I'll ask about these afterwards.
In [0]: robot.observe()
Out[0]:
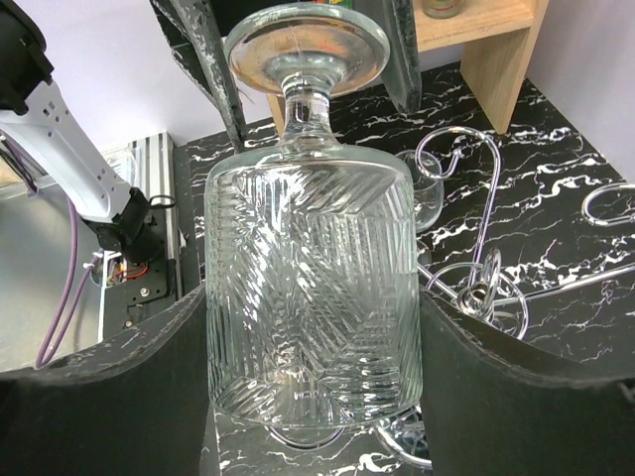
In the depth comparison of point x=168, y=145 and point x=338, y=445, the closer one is point x=338, y=445.
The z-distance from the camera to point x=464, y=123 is 73 cm.
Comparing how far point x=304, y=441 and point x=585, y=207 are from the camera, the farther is point x=585, y=207.
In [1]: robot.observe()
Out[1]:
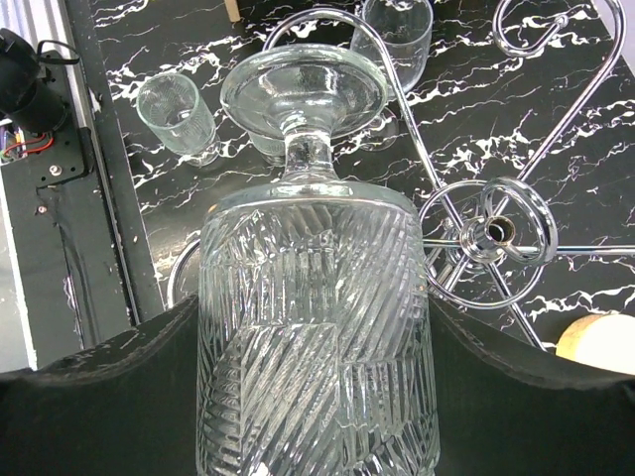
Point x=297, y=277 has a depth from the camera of 9 cm.
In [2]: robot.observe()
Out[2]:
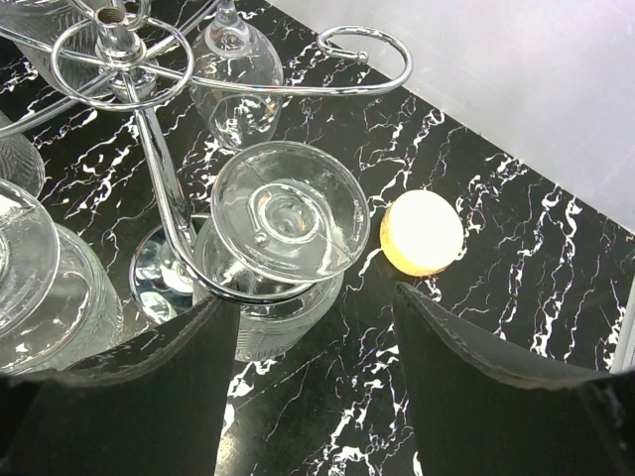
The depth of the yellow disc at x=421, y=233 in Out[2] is 49 cm.
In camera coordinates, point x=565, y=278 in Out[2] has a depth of 55 cm.
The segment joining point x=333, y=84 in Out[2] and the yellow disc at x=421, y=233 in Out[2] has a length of 28 cm.
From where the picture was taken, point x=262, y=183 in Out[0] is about 10 cm away.
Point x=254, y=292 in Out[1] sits 9 cm from the camera.
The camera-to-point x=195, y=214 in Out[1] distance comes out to 51 cm.
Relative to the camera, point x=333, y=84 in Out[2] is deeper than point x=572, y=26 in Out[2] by 17 cm.
